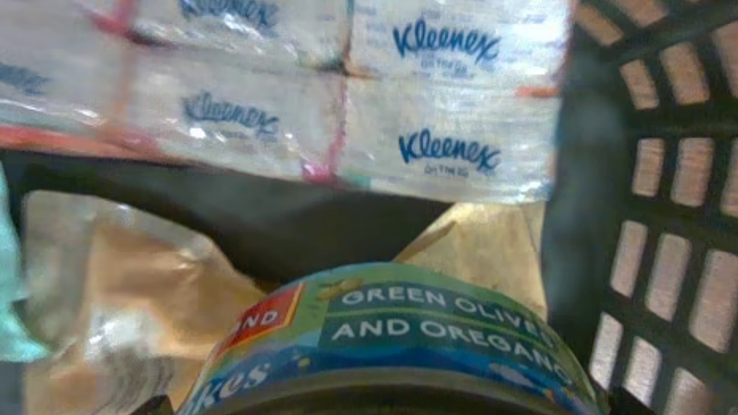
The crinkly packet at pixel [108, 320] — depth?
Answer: Somewhere near 188 mm.
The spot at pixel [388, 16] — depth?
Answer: Somewhere near 129 mm.
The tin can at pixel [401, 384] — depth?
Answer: Somewhere near 57 mm.
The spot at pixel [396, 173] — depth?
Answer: Somewhere near 134 mm.
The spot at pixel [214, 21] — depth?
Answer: Somewhere near 132 mm.
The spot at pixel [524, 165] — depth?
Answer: Somewhere near 131 mm.
